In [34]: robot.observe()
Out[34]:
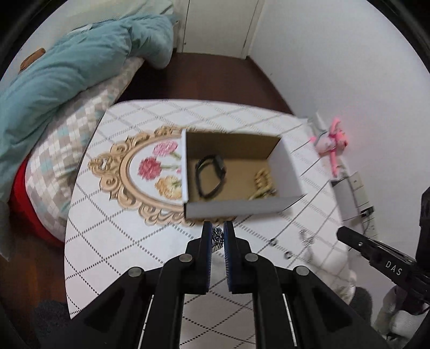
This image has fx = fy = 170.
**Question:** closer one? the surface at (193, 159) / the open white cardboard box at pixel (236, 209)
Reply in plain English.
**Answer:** The open white cardboard box at pixel (236, 209), I think.

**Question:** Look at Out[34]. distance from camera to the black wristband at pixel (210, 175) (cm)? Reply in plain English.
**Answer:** Somewhere near 29.0 centimeters.

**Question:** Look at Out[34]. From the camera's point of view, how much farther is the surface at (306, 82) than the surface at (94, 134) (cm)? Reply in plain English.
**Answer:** The gap is 61.1 centimeters.

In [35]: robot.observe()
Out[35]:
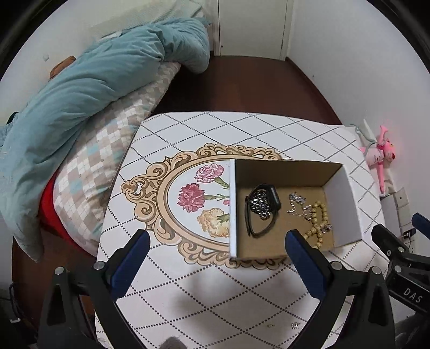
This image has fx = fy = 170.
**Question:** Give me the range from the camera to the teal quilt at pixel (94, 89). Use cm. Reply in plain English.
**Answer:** The teal quilt at pixel (94, 89) sits about 25.0 centimeters away.

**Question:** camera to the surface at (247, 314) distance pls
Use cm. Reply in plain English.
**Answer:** Roughly 16.8 centimeters.

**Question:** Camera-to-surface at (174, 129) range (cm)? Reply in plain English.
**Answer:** Somewhere near 33.4 centimeters.

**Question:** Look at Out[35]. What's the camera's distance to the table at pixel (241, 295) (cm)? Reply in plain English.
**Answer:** 18.3 centimeters, roughly.

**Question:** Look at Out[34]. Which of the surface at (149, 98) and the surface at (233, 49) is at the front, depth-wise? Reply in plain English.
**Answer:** It's the surface at (149, 98).

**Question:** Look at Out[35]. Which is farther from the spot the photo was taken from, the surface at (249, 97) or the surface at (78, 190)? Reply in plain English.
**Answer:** The surface at (249, 97), by depth.

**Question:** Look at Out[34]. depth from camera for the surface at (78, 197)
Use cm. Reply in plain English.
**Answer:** 22.0 centimeters.

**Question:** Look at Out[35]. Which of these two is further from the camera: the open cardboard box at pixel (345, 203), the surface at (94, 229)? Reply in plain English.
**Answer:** My answer is the surface at (94, 229).

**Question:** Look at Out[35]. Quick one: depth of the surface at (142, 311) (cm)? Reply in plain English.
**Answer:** 16.8 centimeters, roughly.

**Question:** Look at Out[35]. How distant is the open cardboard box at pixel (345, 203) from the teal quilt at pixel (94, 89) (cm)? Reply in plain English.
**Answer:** Somewhere around 53.1 centimeters.

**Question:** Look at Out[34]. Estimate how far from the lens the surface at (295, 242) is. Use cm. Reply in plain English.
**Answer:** The surface at (295, 242) sits about 25.9 centimeters away.

